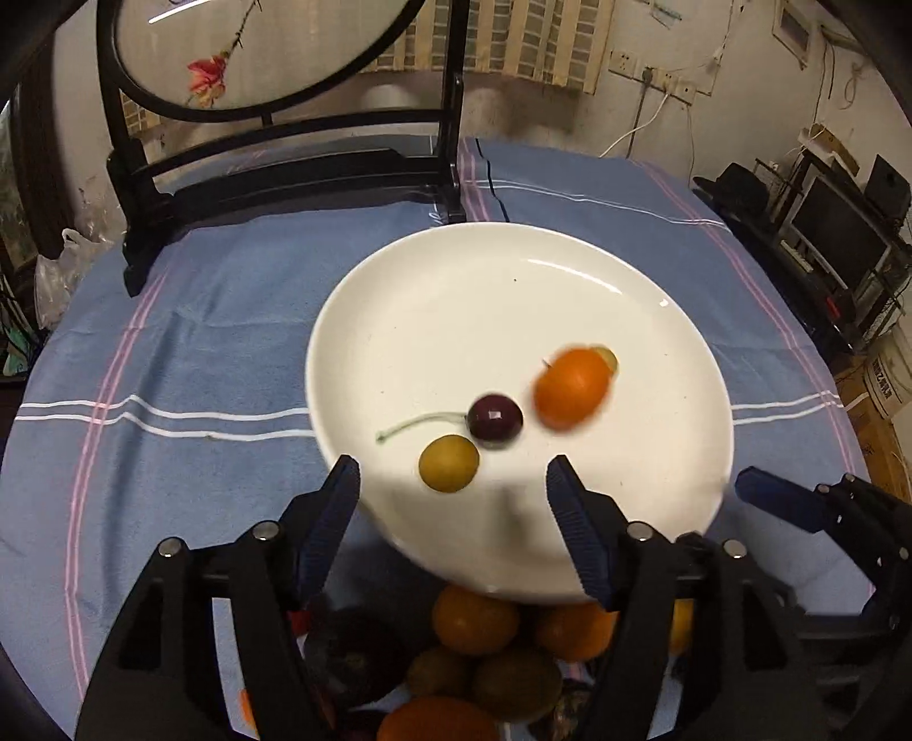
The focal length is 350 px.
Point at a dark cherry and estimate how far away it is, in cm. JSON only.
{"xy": [495, 422], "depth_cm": 16.1}
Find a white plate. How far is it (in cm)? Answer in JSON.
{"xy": [456, 273], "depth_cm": 24.3}
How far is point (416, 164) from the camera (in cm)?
29.0
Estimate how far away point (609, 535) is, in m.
0.072
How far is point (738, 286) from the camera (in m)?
0.303
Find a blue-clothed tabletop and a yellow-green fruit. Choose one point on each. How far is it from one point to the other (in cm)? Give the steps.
Blue-clothed tabletop: pixel (200, 353), depth ~ 20.0 cm
Yellow-green fruit: pixel (449, 471), depth ~ 15.5 cm
Offset in the image plane ~ 18.5 cm
Depth offset = 20.0 - 15.5 = 4.5 cm
Distance = sqrt(offset in the image plane**2 + depth offset**2) = sqrt(18.5**2 + 4.5**2) = 19.0 cm
